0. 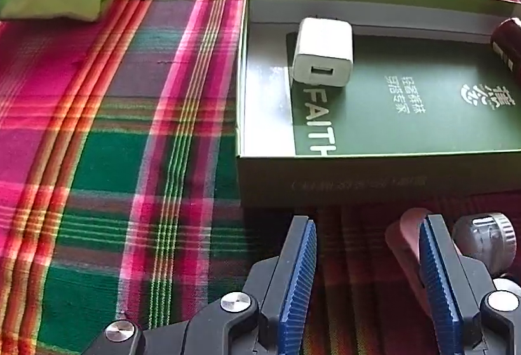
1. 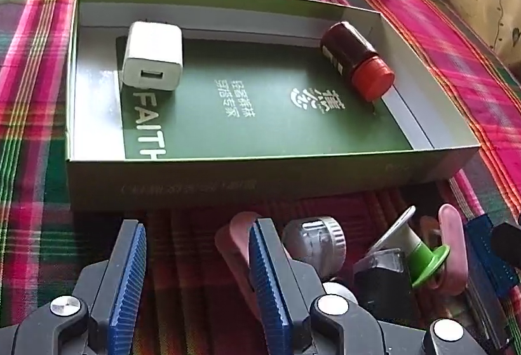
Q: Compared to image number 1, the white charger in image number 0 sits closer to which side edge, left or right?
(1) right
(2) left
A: (1)
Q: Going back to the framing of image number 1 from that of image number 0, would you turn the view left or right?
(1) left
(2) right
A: (2)
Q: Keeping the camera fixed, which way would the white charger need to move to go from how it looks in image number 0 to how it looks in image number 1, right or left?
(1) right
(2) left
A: (2)
